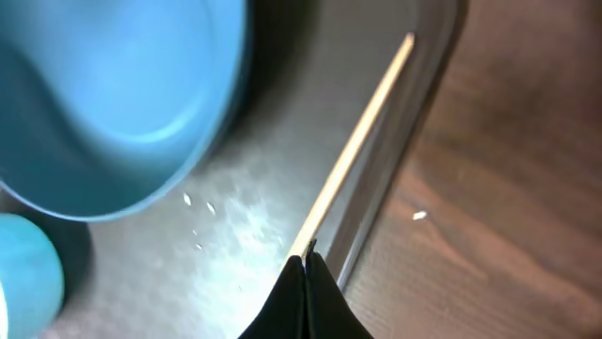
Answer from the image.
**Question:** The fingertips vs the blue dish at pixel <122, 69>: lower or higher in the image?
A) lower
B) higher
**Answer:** A)

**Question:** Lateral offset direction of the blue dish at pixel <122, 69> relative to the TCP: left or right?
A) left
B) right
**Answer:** A)

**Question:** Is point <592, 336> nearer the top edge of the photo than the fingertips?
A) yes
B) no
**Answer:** B)

